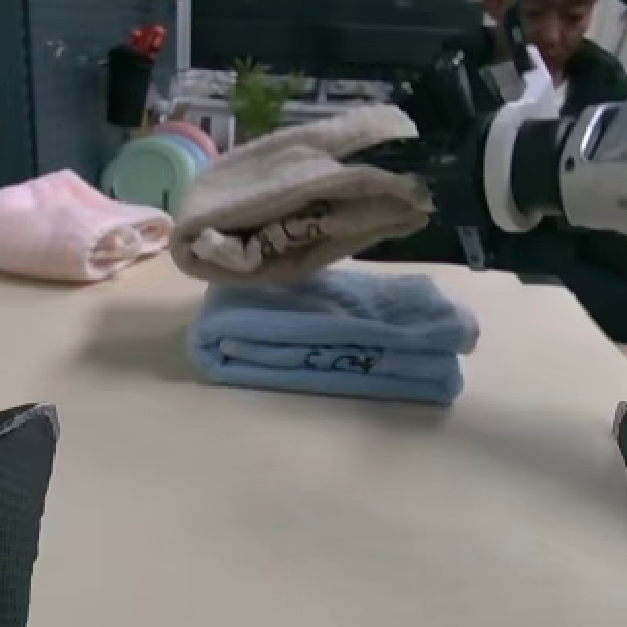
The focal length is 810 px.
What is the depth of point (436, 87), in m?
0.44
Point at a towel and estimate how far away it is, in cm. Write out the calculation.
Pixel: (346, 332)
Endpoints: (197, 319), (473, 344)
Apparent size = sqrt((473 - 197)^2 + (344 - 319)^2) = 277 px
Real size: about 15.5 cm
Depth = focal length * real size / apparent size = 810 * 15.5 / 277 = 45.3 cm
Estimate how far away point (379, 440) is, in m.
0.40
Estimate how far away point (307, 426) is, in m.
0.41
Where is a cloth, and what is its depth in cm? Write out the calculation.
Pixel: (276, 212)
Endpoints: (171, 254), (376, 168)
Apparent size = sqrt((376 - 171)^2 + (254 - 168)^2) = 222 px
Real size: about 12.5 cm
Depth = focal length * real size / apparent size = 810 * 12.5 / 222 = 45.6 cm
